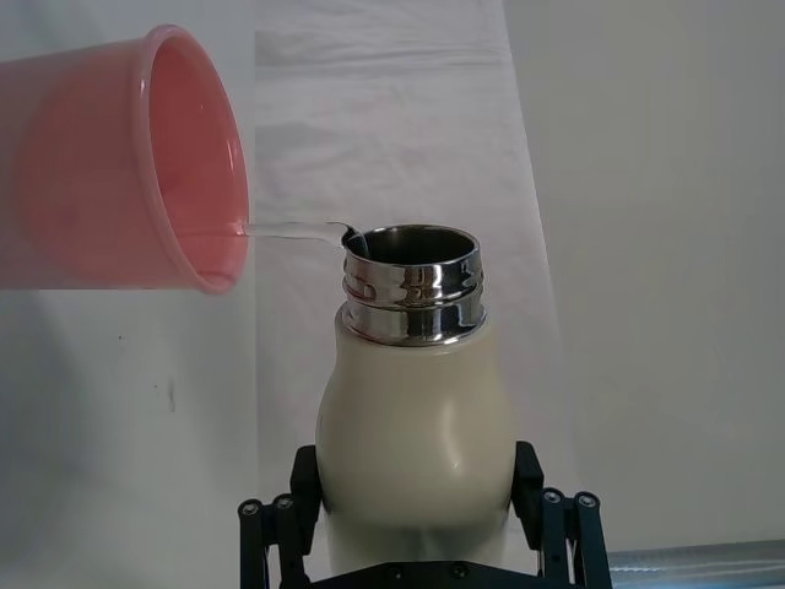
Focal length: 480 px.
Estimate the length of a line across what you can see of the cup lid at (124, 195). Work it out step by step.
Actual span ≈ 5.6 cm
Edge pixels: (124, 42), (124, 287)
Span in pixels = 287 - 42 = 245 px
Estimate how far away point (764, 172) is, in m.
0.761
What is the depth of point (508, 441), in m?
0.154
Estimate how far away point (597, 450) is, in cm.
72.9
